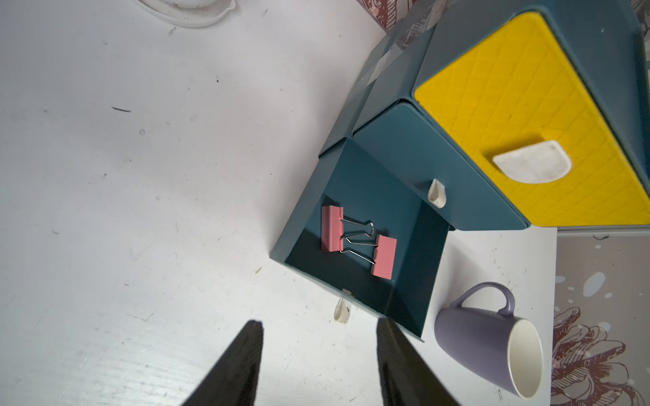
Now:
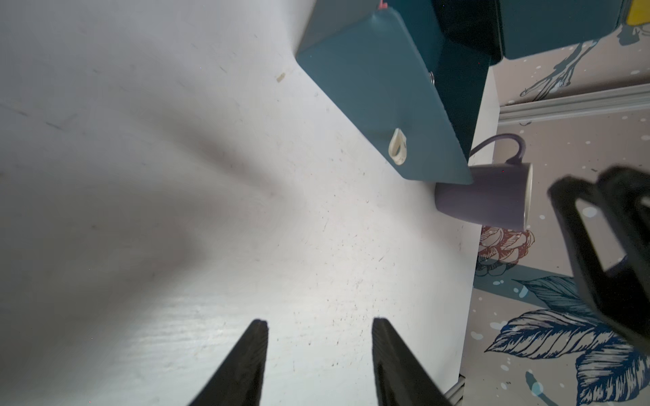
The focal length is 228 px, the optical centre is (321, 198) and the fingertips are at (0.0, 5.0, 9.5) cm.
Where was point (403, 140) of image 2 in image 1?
[347, 305]
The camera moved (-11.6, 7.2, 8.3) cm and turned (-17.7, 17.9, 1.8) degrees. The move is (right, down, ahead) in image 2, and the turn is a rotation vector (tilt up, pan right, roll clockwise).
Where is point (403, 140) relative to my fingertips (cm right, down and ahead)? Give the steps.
Same point in image 1: (347, 305)
Lens distortion: small
Corrected for the turn = (347, 305) rotated by (17.7, -17.9, -1.8) degrees = (277, 228)
Parallax in x = 277 - 403 = -126 px
Pixels from centre = 277 - 321 = -44 px
Depth = (focal length * move right - pixels from centre * move ahead) / parallax = (228 * (-11.6) - (-44) * 8.3) / (-126) = (-2644.8 - (-365.2)) / (-126) = -2279.6 / (-126) = 18.1 cm
Right of the camera: about 6.5 cm
Down from the camera: about -4.3 cm
From the fingertips = (right, down, depth) - fingertips = (6.5, -4.3, 18.1) - (0.0, 5.0, 9.5) = (6.5, -9.3, 8.6) cm
Between the fingers? no
